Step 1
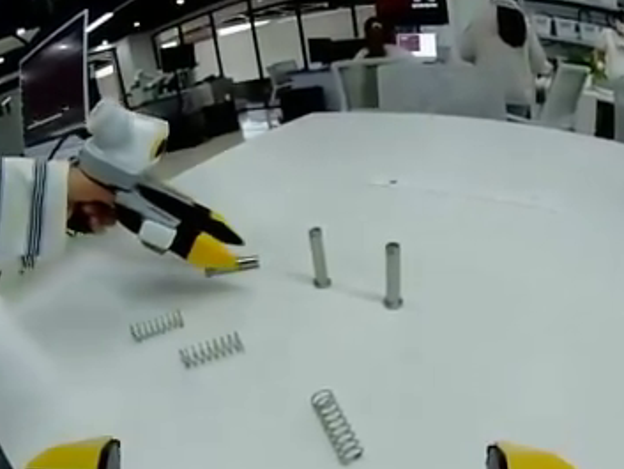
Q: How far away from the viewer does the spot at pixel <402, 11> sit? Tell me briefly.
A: Somewhere near 291.7 cm.
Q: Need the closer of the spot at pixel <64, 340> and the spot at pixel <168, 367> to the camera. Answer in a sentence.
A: Pretty sure it's the spot at pixel <168, 367>.
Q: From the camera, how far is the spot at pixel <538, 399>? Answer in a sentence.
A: The camera is 20.5 cm from the spot at pixel <538, 399>.
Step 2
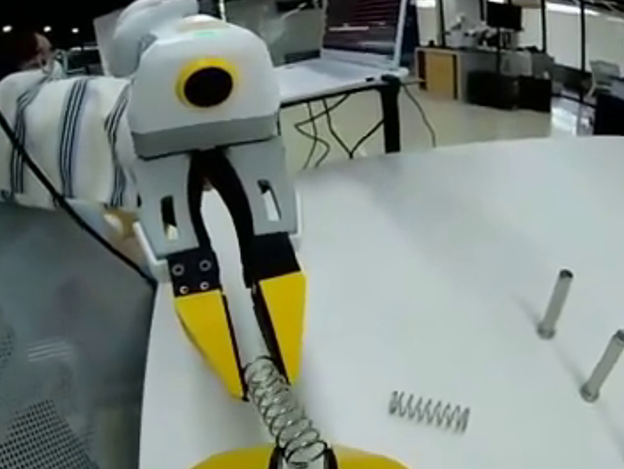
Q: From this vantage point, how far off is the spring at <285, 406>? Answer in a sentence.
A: The camera is 12.9 cm from the spring at <285, 406>.
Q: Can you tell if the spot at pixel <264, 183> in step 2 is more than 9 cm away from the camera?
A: yes
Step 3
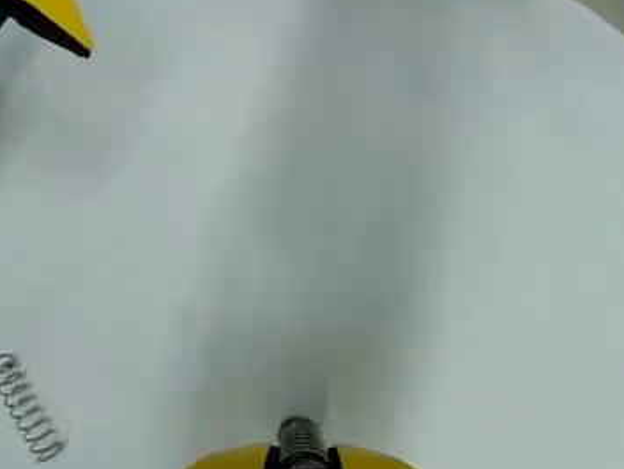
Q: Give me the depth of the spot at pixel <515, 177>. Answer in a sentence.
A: That's 18.6 cm.
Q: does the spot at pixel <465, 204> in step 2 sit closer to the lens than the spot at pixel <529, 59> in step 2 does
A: yes
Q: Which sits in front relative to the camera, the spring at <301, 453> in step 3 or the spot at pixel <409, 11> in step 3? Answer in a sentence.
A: The nearer one is the spring at <301, 453> in step 3.
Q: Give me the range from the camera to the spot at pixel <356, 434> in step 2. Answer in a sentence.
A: It's roughly 20.5 cm from the lens.
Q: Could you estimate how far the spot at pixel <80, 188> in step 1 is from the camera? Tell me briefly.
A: Maybe 31.0 cm.
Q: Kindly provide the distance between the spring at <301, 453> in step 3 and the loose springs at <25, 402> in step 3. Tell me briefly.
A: Best guess: 13.5 cm.
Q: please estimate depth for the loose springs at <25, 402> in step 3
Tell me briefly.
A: Depth: 12.3 cm.
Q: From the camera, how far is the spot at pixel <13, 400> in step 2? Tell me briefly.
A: 17.1 cm.
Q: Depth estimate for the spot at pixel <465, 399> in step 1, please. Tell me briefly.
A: 21.8 cm from the camera.
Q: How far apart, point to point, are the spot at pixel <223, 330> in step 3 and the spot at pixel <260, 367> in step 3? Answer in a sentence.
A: I'd say 2.1 cm.
